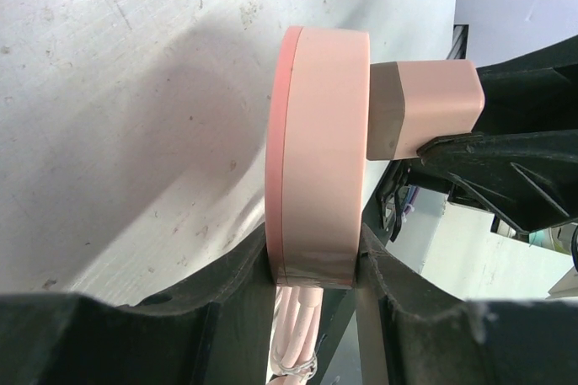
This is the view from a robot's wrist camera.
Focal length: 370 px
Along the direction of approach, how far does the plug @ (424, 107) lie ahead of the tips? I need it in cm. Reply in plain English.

3.0 cm or so.

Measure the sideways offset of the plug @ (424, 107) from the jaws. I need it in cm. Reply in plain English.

About 4.2 cm right, I think.

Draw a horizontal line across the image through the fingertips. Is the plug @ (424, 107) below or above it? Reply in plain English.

In the image, the plug @ (424, 107) is above the fingertips.

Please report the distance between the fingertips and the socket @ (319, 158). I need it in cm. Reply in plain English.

I estimate 5.4 cm.

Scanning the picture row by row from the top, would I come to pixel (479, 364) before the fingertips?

No.

